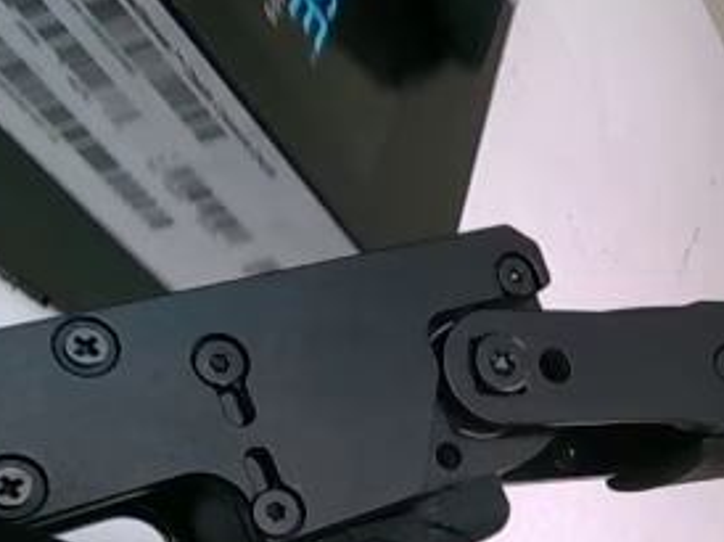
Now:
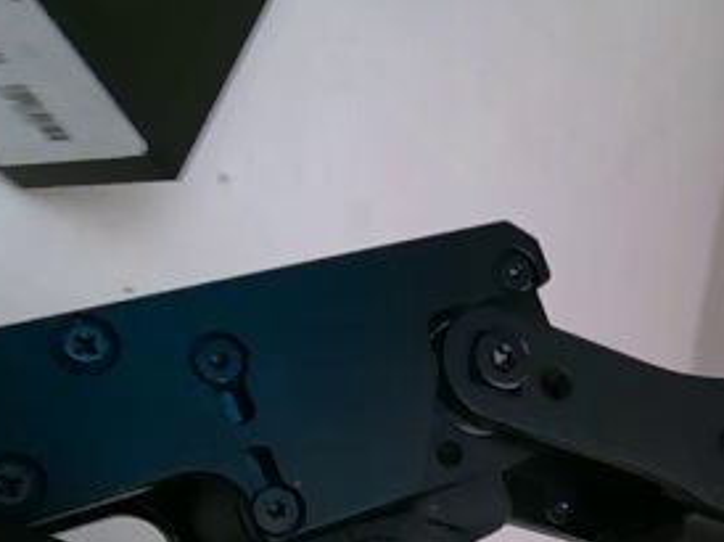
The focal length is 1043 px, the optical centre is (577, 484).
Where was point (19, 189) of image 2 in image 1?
hidden
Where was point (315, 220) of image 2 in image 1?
hidden
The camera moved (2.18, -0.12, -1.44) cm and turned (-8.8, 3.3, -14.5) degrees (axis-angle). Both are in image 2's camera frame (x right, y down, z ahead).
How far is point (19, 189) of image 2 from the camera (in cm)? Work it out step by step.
Match in image 1: hidden, so can't triangulate
Estimated depth ≈ 21.7 cm
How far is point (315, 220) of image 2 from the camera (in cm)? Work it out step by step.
Match in image 1: hidden, so can't triangulate
Estimated depth ≈ 31.2 cm
